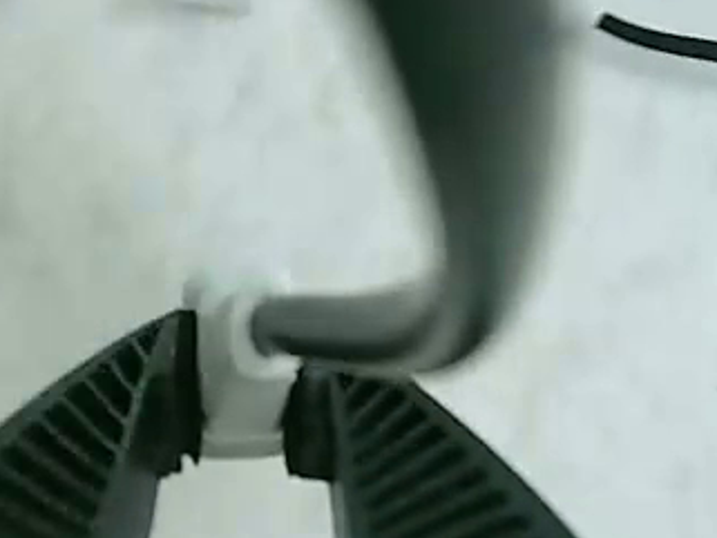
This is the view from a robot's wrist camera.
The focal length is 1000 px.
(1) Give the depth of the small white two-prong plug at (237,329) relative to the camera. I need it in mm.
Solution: Approx. 128mm.
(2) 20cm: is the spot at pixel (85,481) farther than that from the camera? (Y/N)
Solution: N.
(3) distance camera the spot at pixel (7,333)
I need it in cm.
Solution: Approx. 23.5cm.
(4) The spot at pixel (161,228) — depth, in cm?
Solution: Approx. 24.4cm.
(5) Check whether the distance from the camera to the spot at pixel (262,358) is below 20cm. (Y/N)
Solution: Y.
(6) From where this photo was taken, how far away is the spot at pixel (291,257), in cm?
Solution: Approx. 24.1cm.
